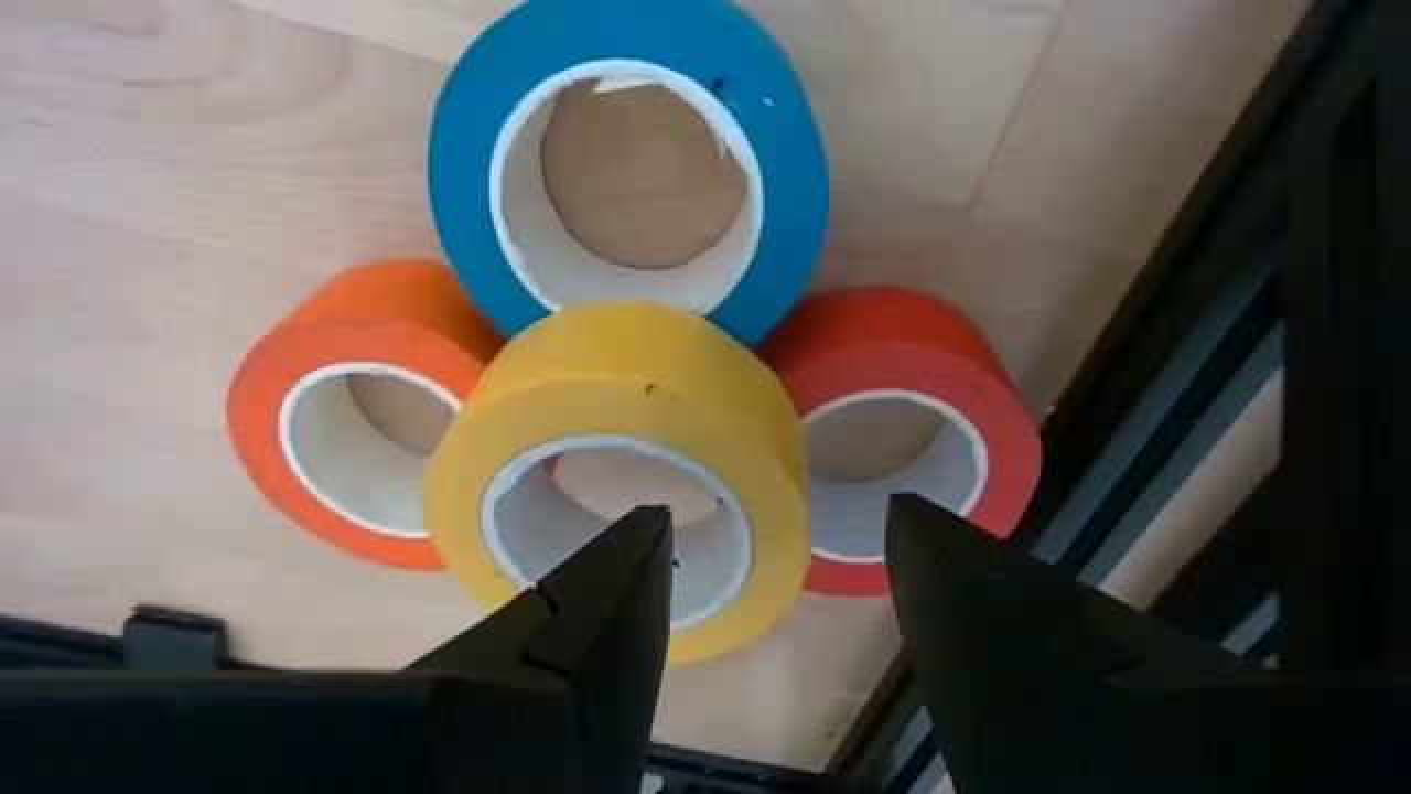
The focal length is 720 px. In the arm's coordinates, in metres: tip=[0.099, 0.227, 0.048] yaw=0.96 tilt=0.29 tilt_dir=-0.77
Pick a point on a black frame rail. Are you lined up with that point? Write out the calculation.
Black frame rail: at (1180, 413)
Going straight down, the gripper lands at: (777, 524)
Offset right in the picture ~ 0.073 m
Offset up in the picture ~ 0.001 m
Picture right, in the arm's axes = (cos(yaw), sin(yaw)) = (cos(0.96), sin(0.96)) = (0.574, 0.819)
Picture up, in the arm's axes = (-sin(yaw), cos(yaw)) = (-0.819, 0.574)
Move = offset right * picture right + offset up * picture up = 0.073 * (0.574, 0.819) + 0.001 * (-0.819, 0.574) = (0.041, 0.060) m
Target = tip + move = (0.099, 0.227) + (0.041, 0.060) = (0.140, 0.287) m
Distance to move = sqrt(0.041**2 + 0.060**2) = 0.073 m
Lined up (within 0.02 m)? 0.073 >= 0.02, so no
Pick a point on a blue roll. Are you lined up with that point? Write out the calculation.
Blue roll: at (629, 153)
Going straight down, the gripper lands at: (777, 524)
Offset right in the picture ~ -0.028 m
Offset up in the picture ~ 0.039 m
Picture right, in the arm's axes = (cos(yaw), sin(yaw)) = (cos(0.96), sin(0.96)) = (0.574, 0.819)
Picture up, in the arm's axes = (-sin(yaw), cos(yaw)) = (-0.819, 0.574)
Move = offset right * picture right + offset up * picture up = -0.028 * (0.574, 0.819) + 0.039 * (-0.819, 0.574) = (-0.048, -0.001) m
Target = tip + move = (0.099, 0.227) + (-0.048, -0.001) = (0.051, 0.226) m
Distance to move = sqrt((-0.048)**2 + (-0.001)**2) = 0.048 m
Lined up (within 0.02 m)? 0.048 >= 0.02, so no
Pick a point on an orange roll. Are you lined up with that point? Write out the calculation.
Orange roll: at (353, 420)
Going straight down, the gripper lands at: (777, 524)
Offset right in the picture ~ -0.091 m
Offset up in the picture ~ -0.017 m (measured parallel to the ground, though from here the point appears above the landing spot)
Picture right, in the arm's axes = (cos(yaw), sin(yaw)) = (cos(0.96), sin(0.96)) = (0.574, 0.819)
Picture up, in the arm's axes = (-sin(yaw), cos(yaw)) = (-0.819, 0.574)
Move = offset right * picture right + offset up * picture up = -0.091 * (0.574, 0.819) + (-0.017) * (-0.819, 0.574) = (-0.038, -0.084) m
Target = tip + move = (0.099, 0.227) + (-0.038, -0.084) = (0.061, 0.143) m
Distance to move = sqrt((-0.038)**2 + (-0.084)**2) = 0.092 m
Lined up (within 0.02 m)? 0.092 >= 0.02, so no
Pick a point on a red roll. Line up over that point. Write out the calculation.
Red roll: at (905, 431)
Going straight down, the gripper lands at: (777, 524)
Offset right in the picture ~ 0.030 m
Offset up in the picture ~ -0.018 m (measured parallel to the ground, though from here the point appears above the landing spot)
Picture right, in the arm's axes = (cos(yaw), sin(yaw)) = (cos(0.96), sin(0.96)) = (0.574, 0.819)
Picture up, in the arm's axes = (-sin(yaw), cos(yaw)) = (-0.819, 0.574)
Move = offset right * picture right + offset up * picture up = 0.030 * (0.574, 0.819) + (-0.018) * (-0.819, 0.574) = (0.032, 0.014) m
Target = tip + move = (0.099, 0.227) + (0.032, 0.014) = (0.131, 0.241) m
Distance to move = sqrt(0.032**2 + 0.014**2) = 0.035 m
Lined up before moving (within 0.02 m)? 0.035 >= 0.02, so no
